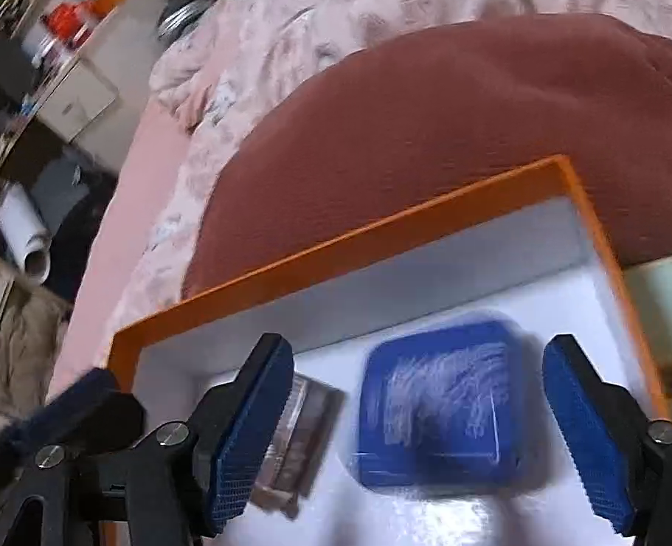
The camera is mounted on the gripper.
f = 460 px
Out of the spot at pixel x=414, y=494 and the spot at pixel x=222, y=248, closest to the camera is the spot at pixel x=414, y=494.
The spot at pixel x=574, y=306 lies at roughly 0.159 metres from the camera.
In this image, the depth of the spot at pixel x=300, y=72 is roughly 0.483 metres.
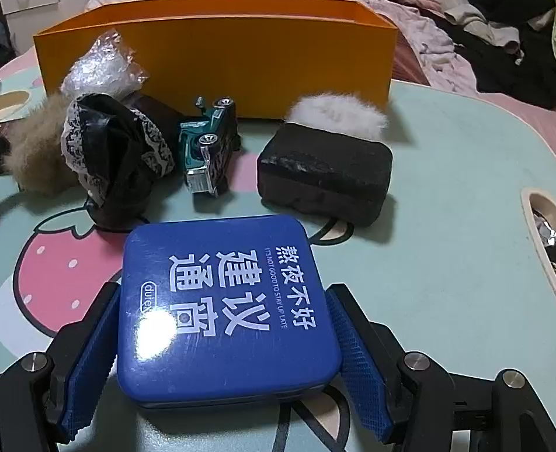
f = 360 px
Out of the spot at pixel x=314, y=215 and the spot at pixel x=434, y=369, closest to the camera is the spot at pixel x=434, y=369.
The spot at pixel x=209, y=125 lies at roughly 0.165 metres from the camera.
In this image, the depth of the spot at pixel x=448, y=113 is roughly 0.259 metres.
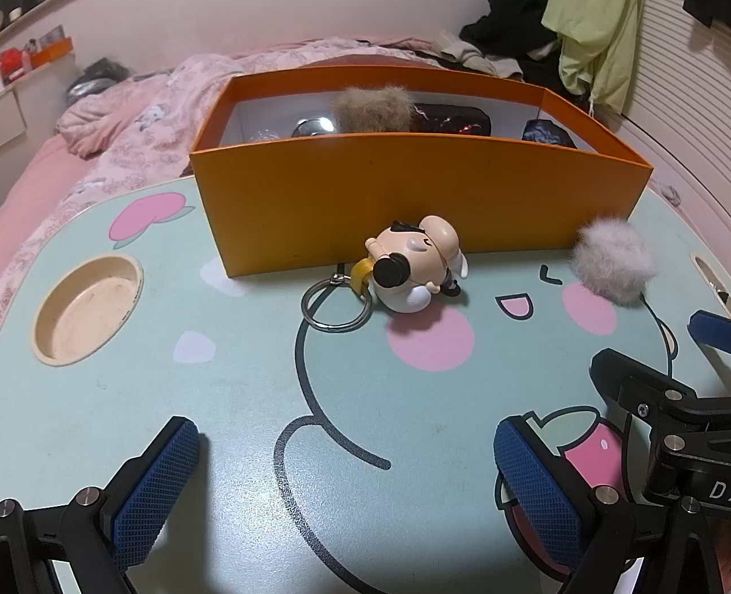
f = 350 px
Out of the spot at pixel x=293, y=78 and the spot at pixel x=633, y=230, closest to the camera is the spot at pixel x=633, y=230.
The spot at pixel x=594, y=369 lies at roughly 0.120 metres from the camera.
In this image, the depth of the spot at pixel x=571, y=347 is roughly 0.135 metres.
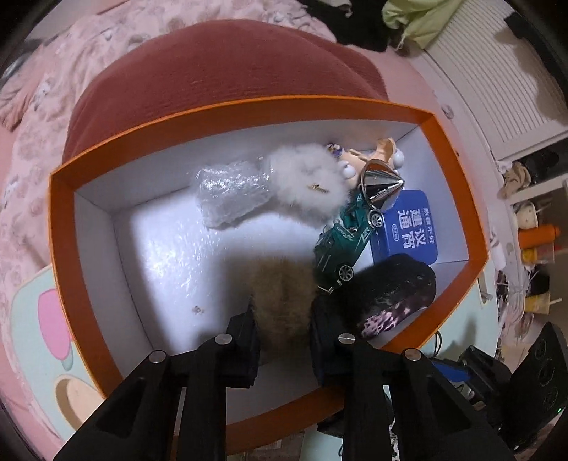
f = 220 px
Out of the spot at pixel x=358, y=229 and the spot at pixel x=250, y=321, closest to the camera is the spot at pixel x=250, y=321.
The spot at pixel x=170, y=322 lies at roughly 0.112 metres from the camera.
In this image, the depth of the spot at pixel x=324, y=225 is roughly 0.136 metres.
